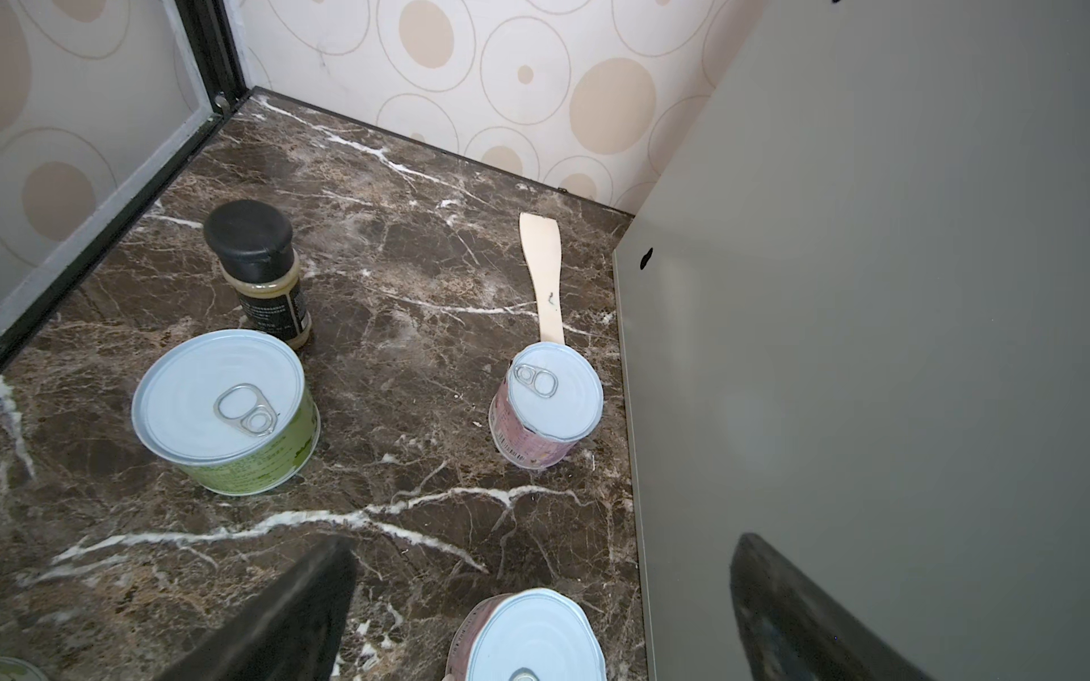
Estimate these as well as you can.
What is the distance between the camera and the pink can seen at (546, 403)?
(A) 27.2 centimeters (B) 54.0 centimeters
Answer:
A
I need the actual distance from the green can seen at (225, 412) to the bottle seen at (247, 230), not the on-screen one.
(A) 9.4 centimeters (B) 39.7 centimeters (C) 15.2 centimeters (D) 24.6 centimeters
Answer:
A
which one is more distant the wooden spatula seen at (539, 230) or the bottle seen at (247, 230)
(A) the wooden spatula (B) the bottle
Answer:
A
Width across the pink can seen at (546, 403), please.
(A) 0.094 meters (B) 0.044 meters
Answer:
A
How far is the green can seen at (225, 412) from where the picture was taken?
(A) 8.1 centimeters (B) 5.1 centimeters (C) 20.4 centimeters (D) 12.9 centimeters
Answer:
C
